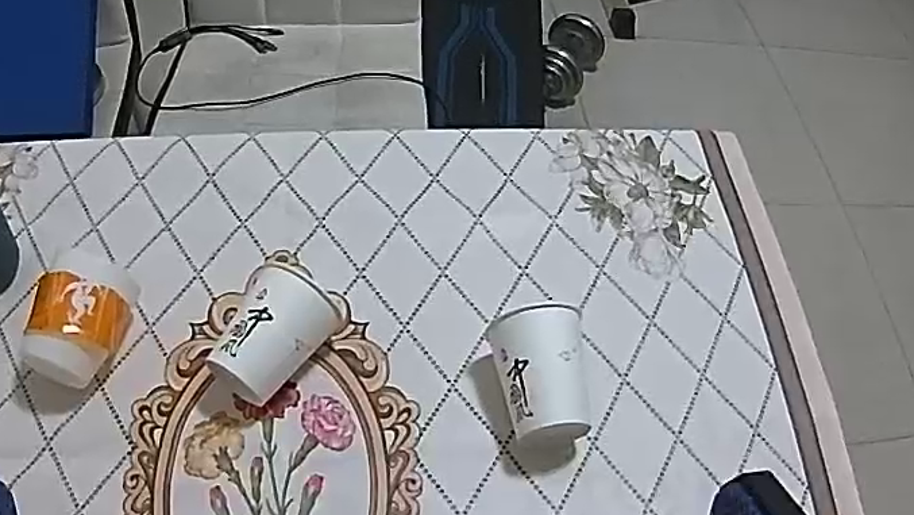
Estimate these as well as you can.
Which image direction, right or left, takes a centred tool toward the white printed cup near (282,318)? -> left
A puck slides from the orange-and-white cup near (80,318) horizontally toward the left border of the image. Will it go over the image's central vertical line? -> no
